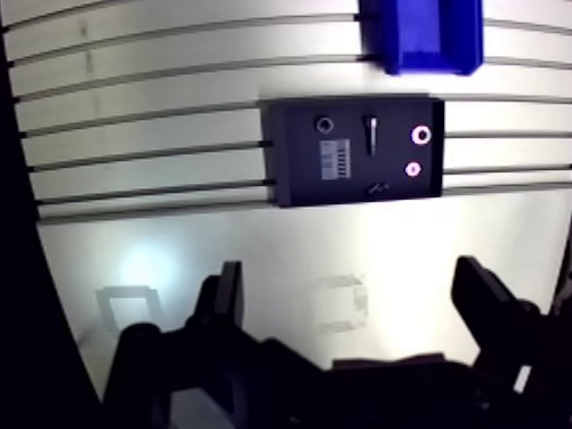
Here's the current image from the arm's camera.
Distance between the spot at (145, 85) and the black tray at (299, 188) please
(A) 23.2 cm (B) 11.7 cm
A
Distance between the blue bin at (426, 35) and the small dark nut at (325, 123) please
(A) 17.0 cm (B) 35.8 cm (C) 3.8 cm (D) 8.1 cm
A
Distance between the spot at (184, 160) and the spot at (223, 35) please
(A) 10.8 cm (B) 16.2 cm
B
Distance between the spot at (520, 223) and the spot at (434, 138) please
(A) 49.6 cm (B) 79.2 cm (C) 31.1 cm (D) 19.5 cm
D
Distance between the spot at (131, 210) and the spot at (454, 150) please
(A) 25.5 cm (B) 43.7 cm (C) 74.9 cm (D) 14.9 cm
B
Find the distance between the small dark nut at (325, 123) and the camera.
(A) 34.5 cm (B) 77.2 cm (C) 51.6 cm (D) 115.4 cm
C
